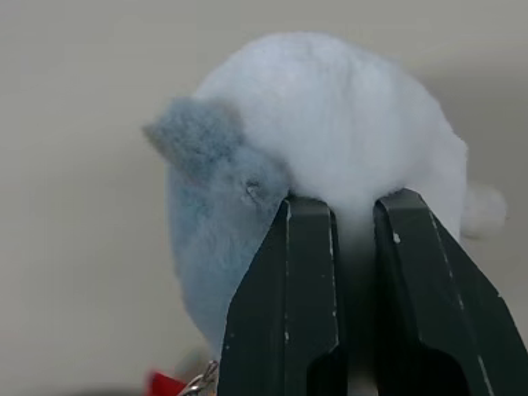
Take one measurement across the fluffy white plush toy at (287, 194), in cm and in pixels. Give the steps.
Actual size ≈ 6.0 cm
Edges: (176, 270), (432, 96)
Size in pixels = √((432 − 176)² + (270 − 96)²) = 310 px
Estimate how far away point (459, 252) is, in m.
0.074
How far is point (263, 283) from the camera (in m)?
0.069
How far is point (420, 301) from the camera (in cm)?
6.6
